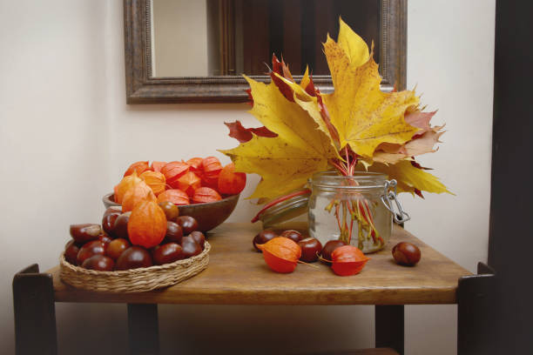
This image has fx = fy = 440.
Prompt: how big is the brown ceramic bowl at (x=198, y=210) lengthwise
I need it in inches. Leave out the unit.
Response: 6.5

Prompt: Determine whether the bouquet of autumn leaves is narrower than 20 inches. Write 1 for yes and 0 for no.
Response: 1

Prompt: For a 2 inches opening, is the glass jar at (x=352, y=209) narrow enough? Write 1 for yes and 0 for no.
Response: 0

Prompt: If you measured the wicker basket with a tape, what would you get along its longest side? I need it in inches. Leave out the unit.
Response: 5.5

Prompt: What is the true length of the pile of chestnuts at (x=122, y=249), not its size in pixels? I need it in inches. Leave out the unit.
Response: 5.7

